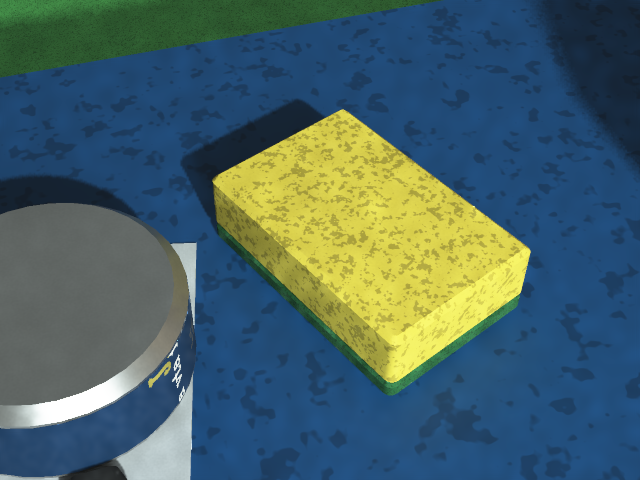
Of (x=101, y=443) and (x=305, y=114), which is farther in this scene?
(x=305, y=114)

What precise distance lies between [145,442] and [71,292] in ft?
0.164

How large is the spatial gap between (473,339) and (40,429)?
0.459 feet

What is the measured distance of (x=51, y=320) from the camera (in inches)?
11.06

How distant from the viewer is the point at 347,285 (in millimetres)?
301

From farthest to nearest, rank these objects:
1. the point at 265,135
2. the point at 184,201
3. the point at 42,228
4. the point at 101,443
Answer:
the point at 265,135 > the point at 184,201 > the point at 42,228 > the point at 101,443

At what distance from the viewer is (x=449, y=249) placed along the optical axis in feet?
1.021

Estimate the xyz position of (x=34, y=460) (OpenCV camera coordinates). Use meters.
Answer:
(-0.080, 0.061, 0.274)

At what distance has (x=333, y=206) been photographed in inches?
12.76

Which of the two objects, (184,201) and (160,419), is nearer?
(160,419)

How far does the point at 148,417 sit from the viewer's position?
28.4 centimetres

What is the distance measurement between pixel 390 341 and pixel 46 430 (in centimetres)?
9.9

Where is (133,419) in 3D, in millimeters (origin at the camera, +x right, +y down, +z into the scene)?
(-53, 51, 279)

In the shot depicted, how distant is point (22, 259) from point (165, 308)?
0.049m

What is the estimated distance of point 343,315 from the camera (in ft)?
0.994

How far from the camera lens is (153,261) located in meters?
0.297

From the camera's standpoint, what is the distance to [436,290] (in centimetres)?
30.0
